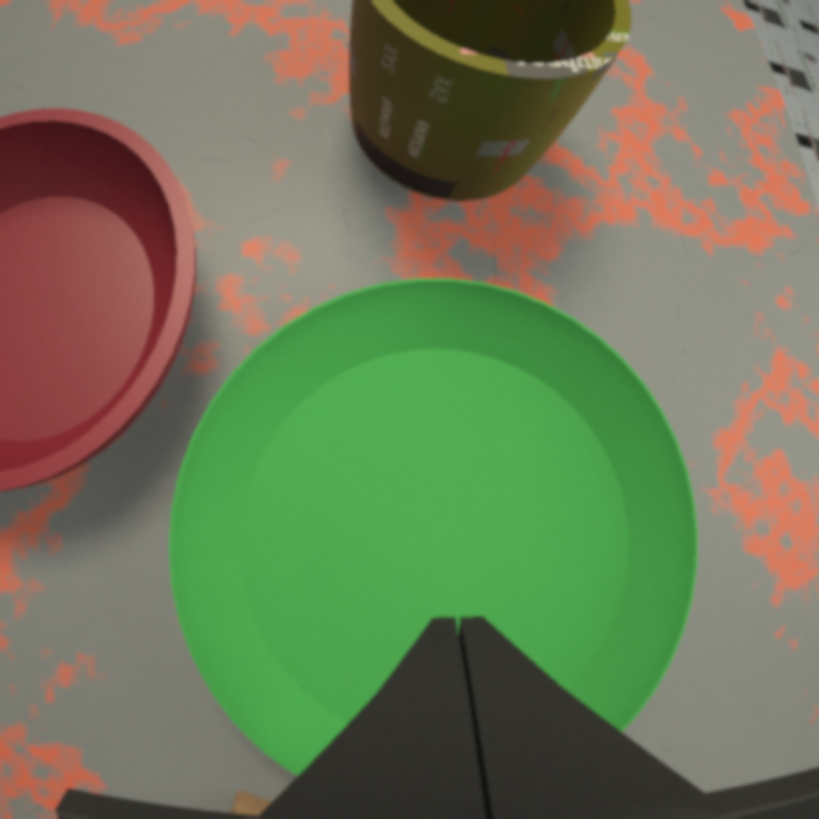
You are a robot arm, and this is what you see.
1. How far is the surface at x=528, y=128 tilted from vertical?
2°
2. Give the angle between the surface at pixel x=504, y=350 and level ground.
33°
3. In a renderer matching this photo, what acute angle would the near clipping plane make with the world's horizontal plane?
14°
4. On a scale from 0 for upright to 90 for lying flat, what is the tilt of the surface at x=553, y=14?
2°
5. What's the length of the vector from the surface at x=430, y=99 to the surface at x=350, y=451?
0.101 m
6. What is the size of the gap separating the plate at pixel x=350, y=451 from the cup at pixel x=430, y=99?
0.034 m
